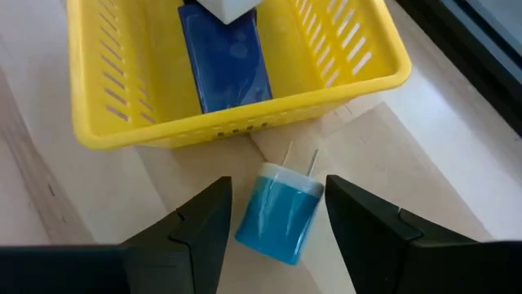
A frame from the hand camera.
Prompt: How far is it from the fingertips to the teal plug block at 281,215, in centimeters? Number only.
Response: 1.2

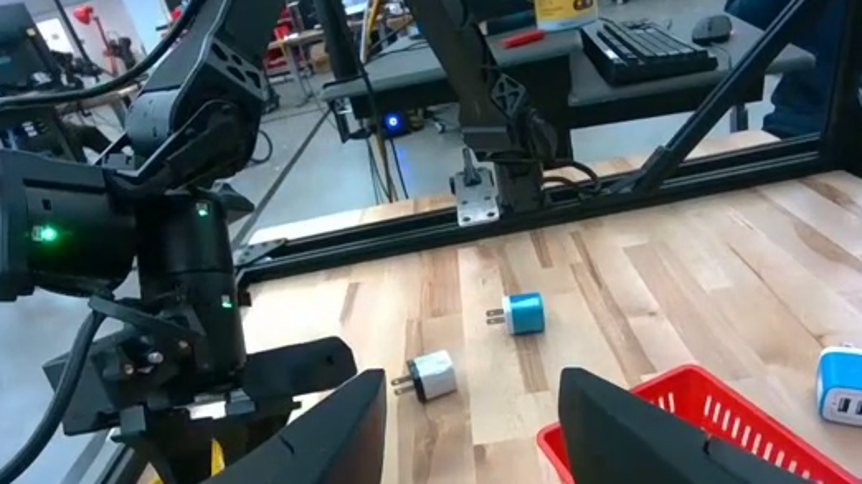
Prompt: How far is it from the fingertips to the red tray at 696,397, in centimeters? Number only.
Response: 26.0

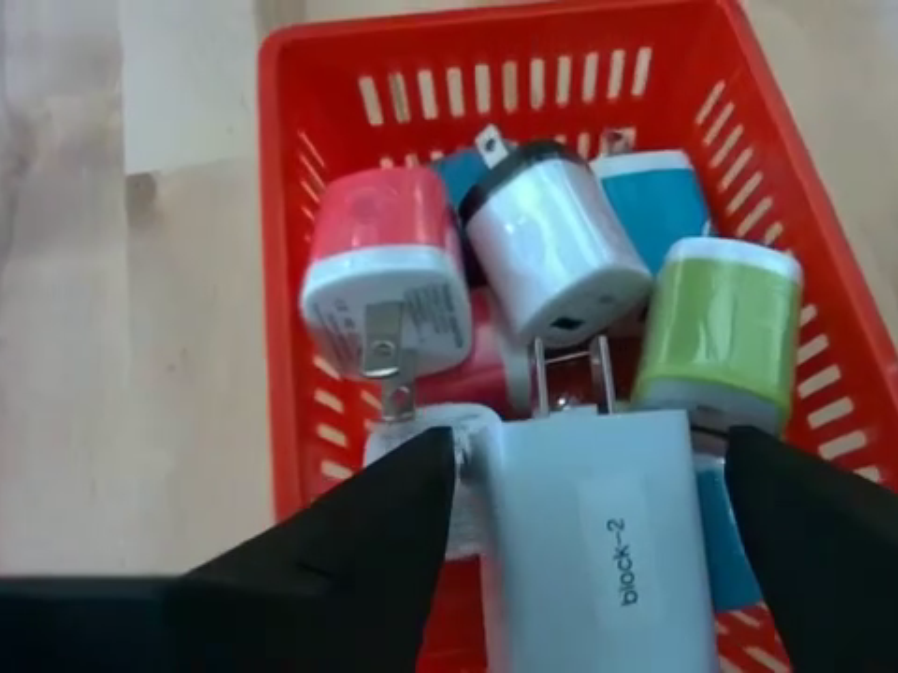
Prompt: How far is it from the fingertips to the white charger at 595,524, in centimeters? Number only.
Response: 2.1

